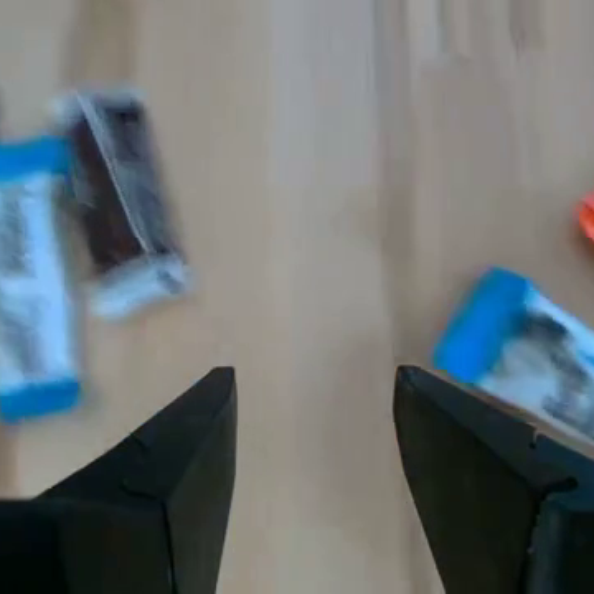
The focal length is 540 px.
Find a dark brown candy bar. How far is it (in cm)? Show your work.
Pixel: (117, 188)
Endpoints: (109, 91), (141, 306)
Span in pixels = √((141 − 109)² + (306 − 91)²) = 217 px
Real span ≈ 7.6 cm
Depth = focal length × real span ÷ span in pixels = 540 × 7.6 ÷ 217 = 18.9 cm
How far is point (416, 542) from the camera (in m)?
0.152
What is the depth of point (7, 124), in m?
0.196
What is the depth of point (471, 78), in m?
0.167
